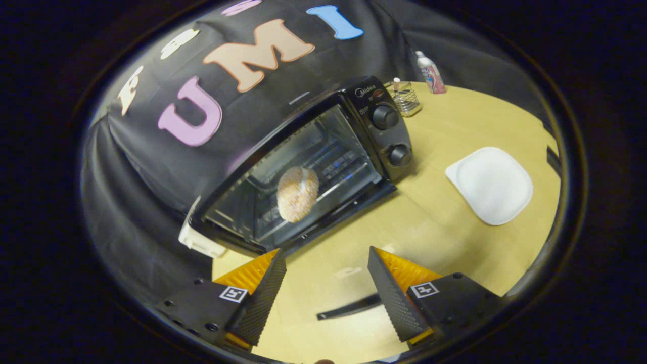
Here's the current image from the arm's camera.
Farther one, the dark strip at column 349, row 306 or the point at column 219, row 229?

point at column 219, row 229

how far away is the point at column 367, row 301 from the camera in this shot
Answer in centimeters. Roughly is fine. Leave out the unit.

16

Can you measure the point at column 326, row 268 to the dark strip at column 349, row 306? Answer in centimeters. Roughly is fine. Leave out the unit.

8

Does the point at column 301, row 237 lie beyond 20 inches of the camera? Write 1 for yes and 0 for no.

0

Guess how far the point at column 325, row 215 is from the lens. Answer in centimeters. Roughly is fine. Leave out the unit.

25

